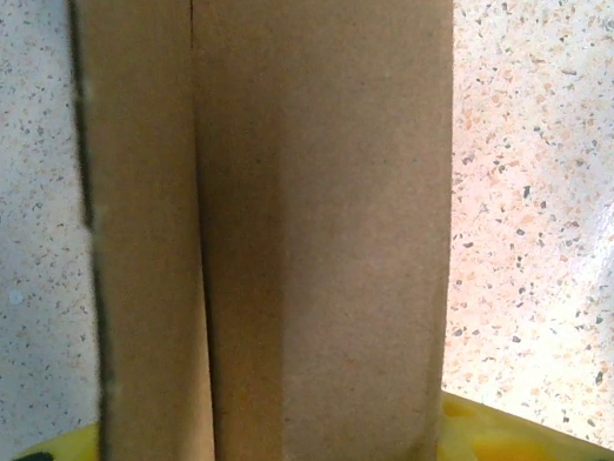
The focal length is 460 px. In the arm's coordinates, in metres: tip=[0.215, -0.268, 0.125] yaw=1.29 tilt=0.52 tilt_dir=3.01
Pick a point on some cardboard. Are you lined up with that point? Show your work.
Cardboard: pixel (316, 78)
Where the gripper would land: (321, 411)
Error right in the picture ≈ 0.003 m
Error up in the picture ≈ 0.056 m
Picture right, in the arm's axes = (cos(yaw), sin(yaw)) = (cos(1.29), sin(1.29)) = (0.277, 0.961)
Picture up, in the arm's axes = (-sin(yaw), cos(yaw)) = (-0.961, 0.277)
Move = error right * picture right + error up * picture up = 0.003 * (0.277, 0.961) + 0.056 * (-0.961, 0.277) = (-0.053, 0.018) m
Goal = tip + move = (0.215, -0.268) + (-0.053, 0.018) = (0.162, -0.250) m
Distance to move = sqrt((-0.053)^2 + 0.018^2) = 0.056 m
Lined up (within 0.02 m)? 0.056 >= 0.02, so no
